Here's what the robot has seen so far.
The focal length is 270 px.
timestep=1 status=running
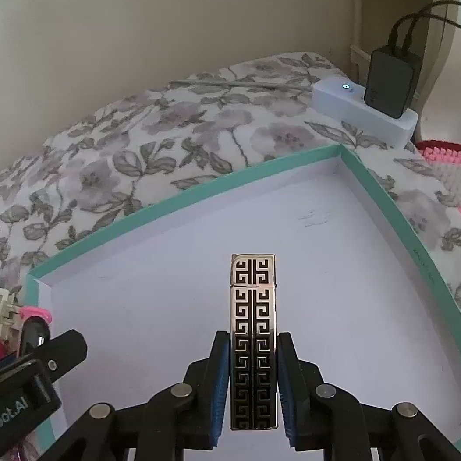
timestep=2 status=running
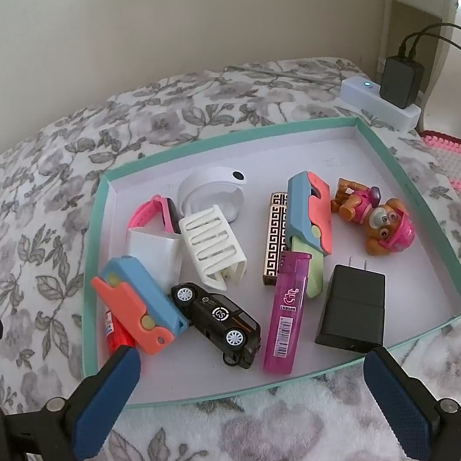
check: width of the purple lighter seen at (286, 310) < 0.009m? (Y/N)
N
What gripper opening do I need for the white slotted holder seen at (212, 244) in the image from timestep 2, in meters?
0.032m
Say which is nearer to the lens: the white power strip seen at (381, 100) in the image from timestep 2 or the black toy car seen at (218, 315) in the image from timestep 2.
the black toy car
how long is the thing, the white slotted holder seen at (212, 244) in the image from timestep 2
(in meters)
0.051m
